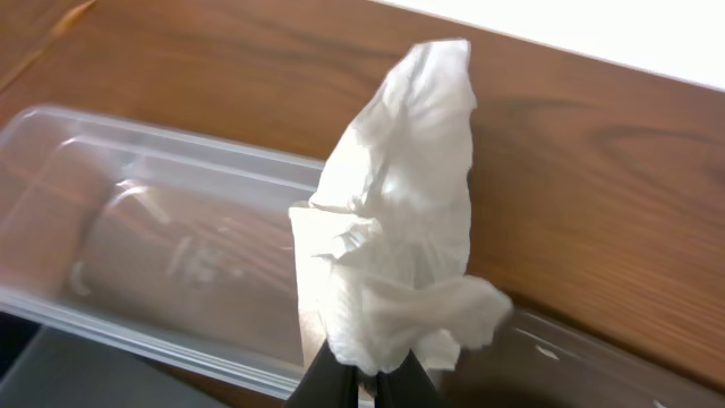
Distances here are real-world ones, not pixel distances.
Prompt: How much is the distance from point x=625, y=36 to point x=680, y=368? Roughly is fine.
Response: 29 cm

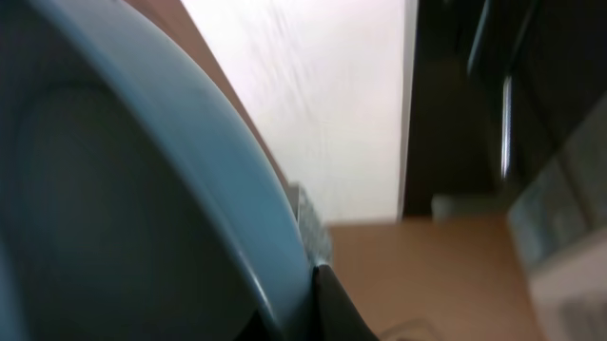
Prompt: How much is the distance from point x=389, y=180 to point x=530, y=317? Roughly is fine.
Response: 64 cm

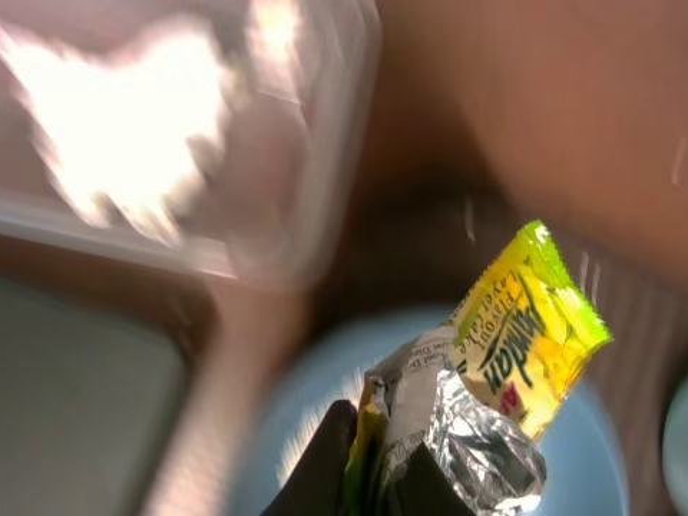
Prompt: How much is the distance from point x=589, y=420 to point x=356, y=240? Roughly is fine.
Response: 16 cm

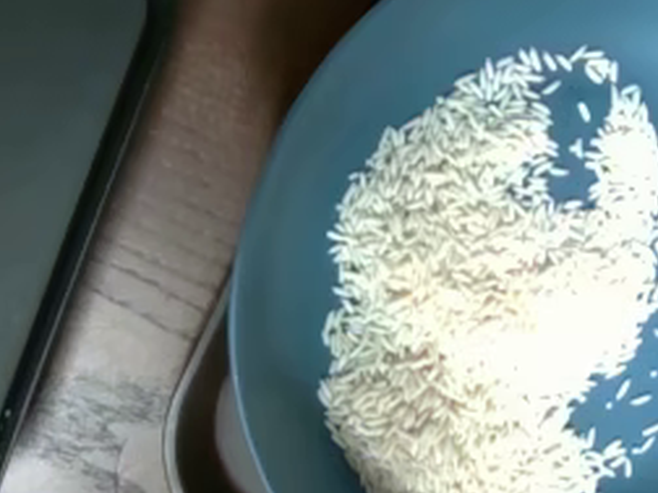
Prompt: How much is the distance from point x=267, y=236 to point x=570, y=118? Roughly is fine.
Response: 10 cm

